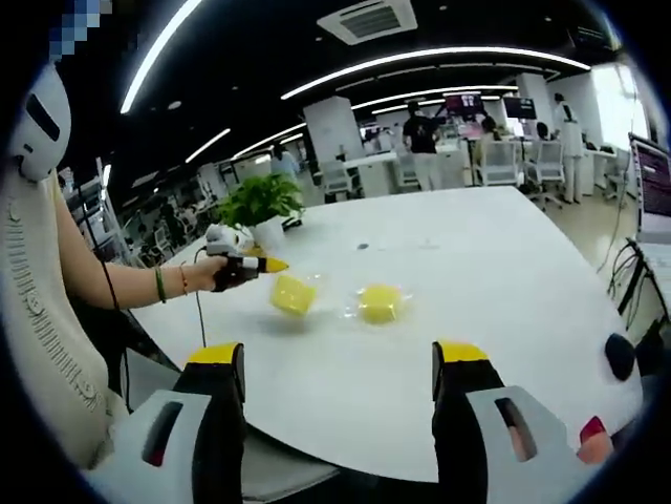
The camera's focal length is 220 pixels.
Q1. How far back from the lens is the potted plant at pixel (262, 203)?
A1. 868 millimetres

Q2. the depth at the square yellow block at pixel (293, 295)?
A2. 465 millimetres

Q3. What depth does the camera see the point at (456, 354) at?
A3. 82 millimetres

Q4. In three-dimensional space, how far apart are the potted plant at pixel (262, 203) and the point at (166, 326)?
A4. 630 millimetres

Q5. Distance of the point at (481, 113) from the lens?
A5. 2357 millimetres

